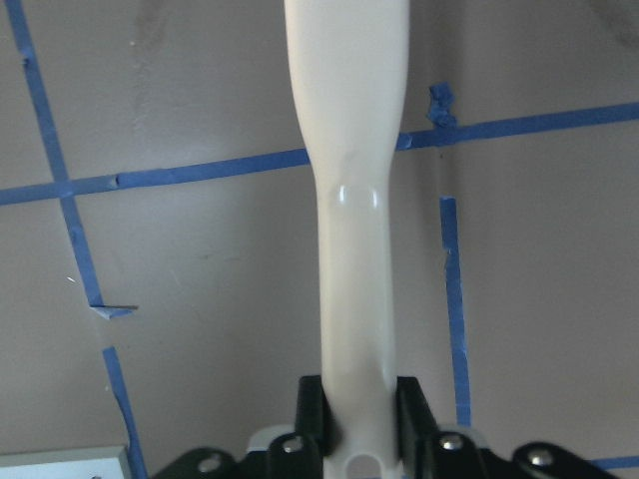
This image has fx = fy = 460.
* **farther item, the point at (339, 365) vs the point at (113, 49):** point at (113, 49)
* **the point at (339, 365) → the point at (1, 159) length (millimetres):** 287
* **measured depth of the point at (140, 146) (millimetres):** 301
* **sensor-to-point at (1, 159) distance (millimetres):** 305
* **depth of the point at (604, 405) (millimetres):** 329
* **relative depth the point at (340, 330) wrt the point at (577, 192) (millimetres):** -147
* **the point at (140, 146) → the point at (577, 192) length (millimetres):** 282
